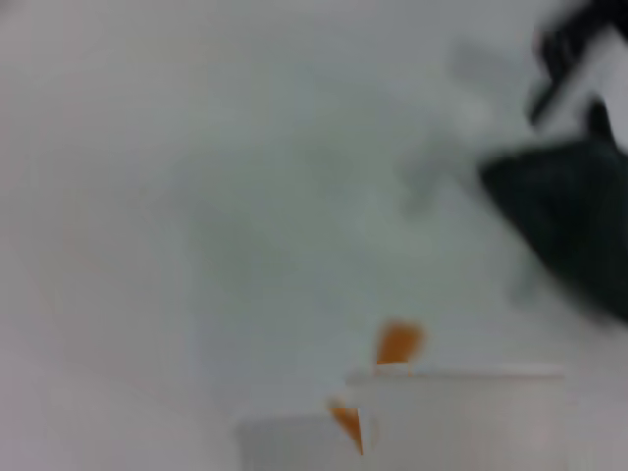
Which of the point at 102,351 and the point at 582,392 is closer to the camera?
the point at 102,351

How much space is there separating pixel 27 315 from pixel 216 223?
9.7 cm

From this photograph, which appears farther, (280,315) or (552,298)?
(552,298)

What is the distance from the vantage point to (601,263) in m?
0.311

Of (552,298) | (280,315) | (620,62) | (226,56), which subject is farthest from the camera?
(620,62)

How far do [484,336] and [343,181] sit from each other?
11.3 cm

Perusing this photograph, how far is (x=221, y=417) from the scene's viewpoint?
25.9 centimetres

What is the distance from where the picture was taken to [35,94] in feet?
1.095

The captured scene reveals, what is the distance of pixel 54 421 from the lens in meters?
0.247

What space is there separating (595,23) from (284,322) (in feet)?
0.652

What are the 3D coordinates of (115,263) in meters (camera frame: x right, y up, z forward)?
(-0.092, -0.012, 0.289)

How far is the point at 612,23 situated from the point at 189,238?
0.732ft

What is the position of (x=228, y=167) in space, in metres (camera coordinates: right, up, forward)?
(-0.044, 0.040, 0.331)

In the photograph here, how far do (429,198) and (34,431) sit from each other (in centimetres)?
23.0

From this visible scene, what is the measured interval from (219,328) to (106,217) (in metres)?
0.082

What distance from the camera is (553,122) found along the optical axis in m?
0.398

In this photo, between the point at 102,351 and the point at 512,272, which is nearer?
the point at 102,351

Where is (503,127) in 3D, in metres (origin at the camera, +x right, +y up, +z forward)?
(0.127, 0.072, 0.388)

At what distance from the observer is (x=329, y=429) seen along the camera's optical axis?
0.868 ft

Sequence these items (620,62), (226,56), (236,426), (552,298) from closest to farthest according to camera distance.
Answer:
(236,426) → (552,298) → (226,56) → (620,62)

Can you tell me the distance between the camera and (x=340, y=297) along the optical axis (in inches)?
11.83

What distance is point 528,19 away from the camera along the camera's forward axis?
45.5 cm

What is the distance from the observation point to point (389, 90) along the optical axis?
1.269 feet
